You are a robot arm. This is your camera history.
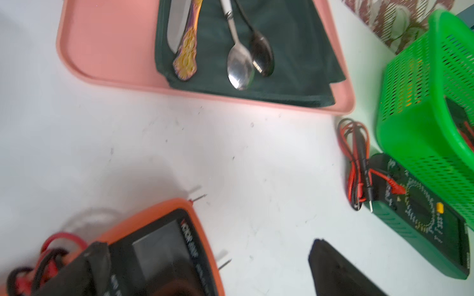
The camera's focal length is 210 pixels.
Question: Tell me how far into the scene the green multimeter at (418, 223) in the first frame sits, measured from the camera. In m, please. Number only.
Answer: 0.310

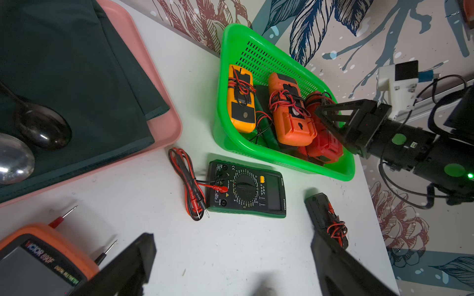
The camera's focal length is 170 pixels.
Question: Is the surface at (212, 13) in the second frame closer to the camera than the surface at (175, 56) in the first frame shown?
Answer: No.

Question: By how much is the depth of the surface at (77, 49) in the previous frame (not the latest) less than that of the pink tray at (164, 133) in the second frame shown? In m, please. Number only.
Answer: 0.098

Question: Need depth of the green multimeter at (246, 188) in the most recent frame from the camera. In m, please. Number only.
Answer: 0.293

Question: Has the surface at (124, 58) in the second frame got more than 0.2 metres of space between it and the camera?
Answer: Yes.

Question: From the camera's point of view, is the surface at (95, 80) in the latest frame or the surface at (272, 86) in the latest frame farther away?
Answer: surface at (272, 86) in the latest frame

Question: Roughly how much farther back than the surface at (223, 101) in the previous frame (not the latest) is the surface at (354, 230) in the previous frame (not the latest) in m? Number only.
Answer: 0.049

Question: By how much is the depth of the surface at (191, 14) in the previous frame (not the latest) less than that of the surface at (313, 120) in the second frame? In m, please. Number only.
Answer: 0.156

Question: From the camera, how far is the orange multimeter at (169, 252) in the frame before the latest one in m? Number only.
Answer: 0.143

